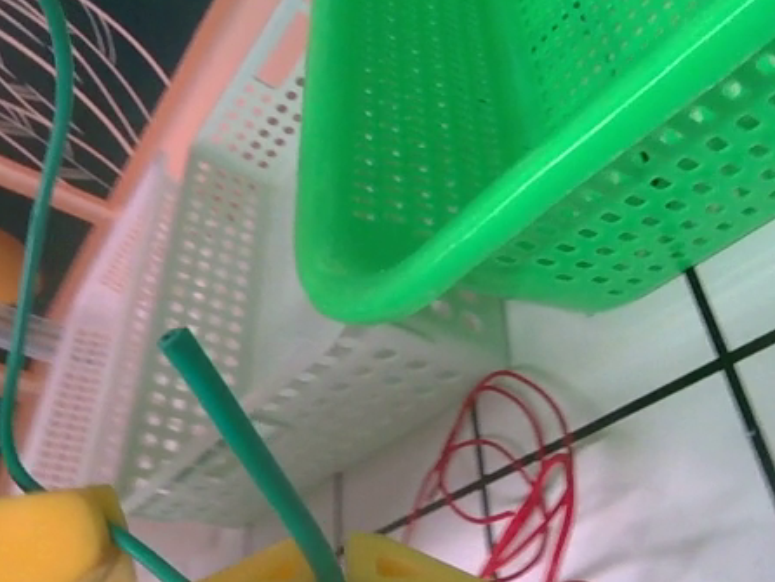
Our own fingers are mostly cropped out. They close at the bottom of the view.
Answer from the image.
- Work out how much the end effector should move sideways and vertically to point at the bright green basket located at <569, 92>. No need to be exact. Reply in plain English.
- About 10 cm right and 3 cm up.
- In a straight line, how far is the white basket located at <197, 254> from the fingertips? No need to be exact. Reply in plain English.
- 45 cm away.
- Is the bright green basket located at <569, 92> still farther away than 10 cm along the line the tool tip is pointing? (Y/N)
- Y.
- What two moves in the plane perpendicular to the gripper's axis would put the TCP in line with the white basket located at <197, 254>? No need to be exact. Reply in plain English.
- You'd move 10 cm left and 11 cm down.
